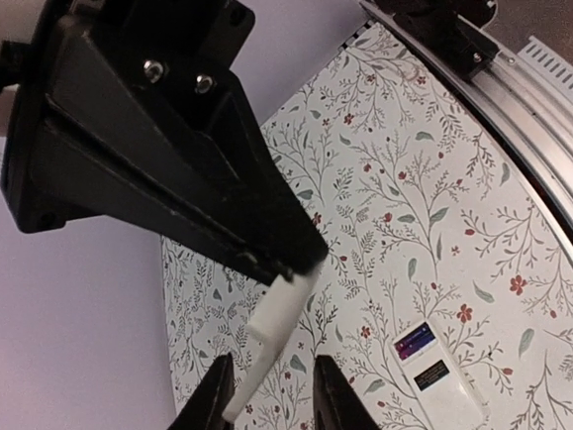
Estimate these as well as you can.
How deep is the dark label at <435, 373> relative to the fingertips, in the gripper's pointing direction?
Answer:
117 millimetres
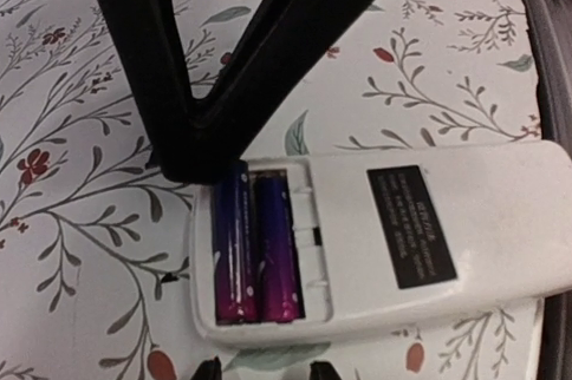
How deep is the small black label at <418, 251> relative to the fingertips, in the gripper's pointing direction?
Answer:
19 millimetres
